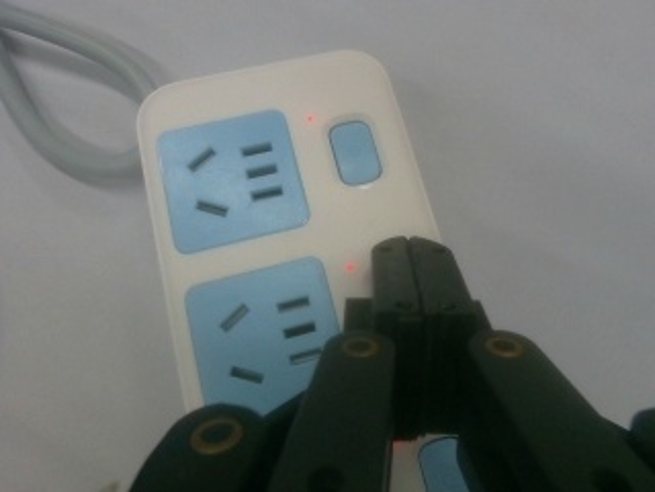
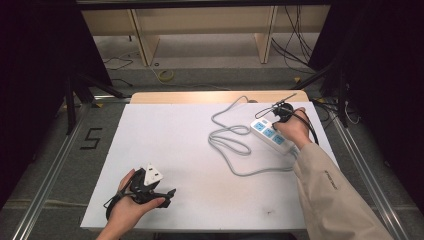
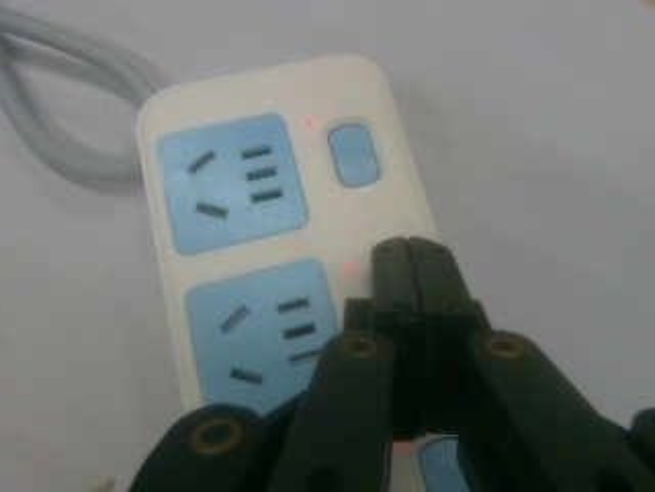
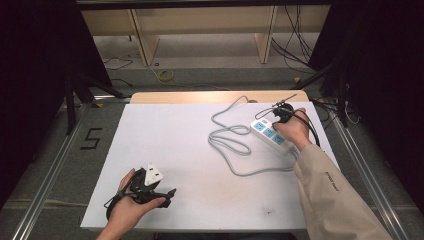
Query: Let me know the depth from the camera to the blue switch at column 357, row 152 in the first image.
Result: Maybe 11.9 cm.
